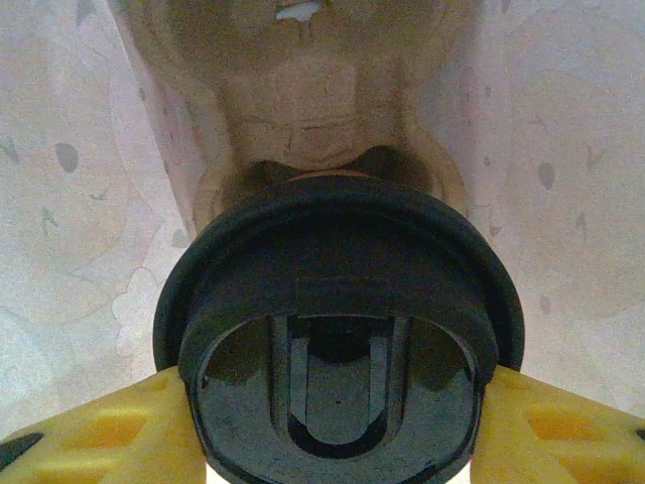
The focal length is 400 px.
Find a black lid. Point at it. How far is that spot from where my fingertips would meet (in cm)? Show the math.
Where the fingertips would meet: at (333, 391), depth ≈ 9.3 cm
Black lid: at (337, 322), depth ≈ 7.4 cm
Forward = object depth - fingertip depth = 7.4 - 9.3 = -1.9 cm
Right of the fingertips ≈ 0.0 cm
Down from the fingertips ≈ -2.0 cm
Total distance = √(forward² + right² + down²) = √((-1.9)² + 0.0² + (-2.0)²) = 2.8 cm
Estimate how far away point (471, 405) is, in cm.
7.9
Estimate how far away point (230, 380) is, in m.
0.076
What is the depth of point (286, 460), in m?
0.084
